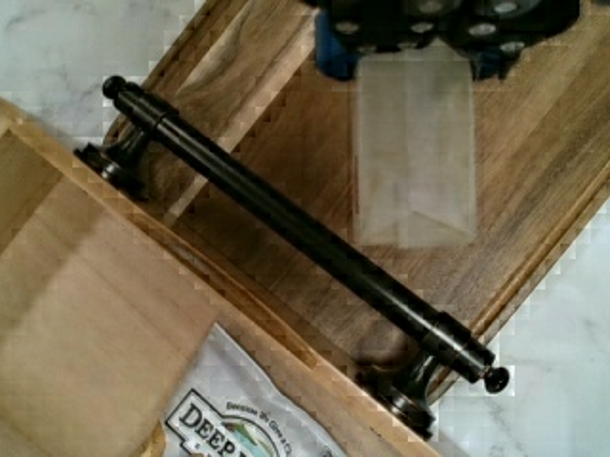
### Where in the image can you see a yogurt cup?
not in this picture

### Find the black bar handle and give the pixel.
[304, 237]

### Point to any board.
[561, 151]

